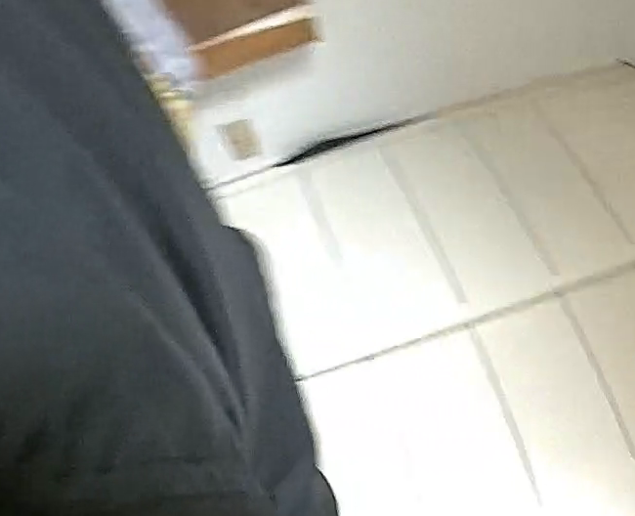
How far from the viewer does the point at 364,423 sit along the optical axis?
151.0 cm

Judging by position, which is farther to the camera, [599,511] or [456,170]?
[456,170]

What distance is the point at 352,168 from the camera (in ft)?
6.56

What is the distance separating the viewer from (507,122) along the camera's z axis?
6.569ft

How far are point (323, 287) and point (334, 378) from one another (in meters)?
0.29

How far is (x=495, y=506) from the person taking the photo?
1.33 meters

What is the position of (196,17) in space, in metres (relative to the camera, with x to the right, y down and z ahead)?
(-0.281, -0.626, 1.450)

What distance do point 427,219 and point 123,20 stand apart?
1.08 metres

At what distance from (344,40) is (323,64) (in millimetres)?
101

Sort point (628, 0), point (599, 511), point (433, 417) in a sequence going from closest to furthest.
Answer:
point (599, 511) → point (433, 417) → point (628, 0)

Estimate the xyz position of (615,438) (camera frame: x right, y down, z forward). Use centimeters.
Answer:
(78.3, 41.6, 136.6)

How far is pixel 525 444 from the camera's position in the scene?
1.41 meters

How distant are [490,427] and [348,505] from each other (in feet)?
1.34

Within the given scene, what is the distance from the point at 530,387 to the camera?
4.878 ft

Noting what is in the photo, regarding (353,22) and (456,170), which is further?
(456,170)

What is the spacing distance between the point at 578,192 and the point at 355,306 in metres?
0.82

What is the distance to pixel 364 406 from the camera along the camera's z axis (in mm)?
1536

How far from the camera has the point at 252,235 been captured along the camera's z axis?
1.92 m

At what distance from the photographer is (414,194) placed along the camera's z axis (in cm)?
189.4

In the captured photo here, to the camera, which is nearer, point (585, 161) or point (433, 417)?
point (433, 417)

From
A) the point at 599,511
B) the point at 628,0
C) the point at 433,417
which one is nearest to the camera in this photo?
the point at 599,511

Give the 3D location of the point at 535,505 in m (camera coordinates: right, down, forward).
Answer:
(0.554, 0.567, 1.317)

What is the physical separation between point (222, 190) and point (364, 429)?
962 millimetres
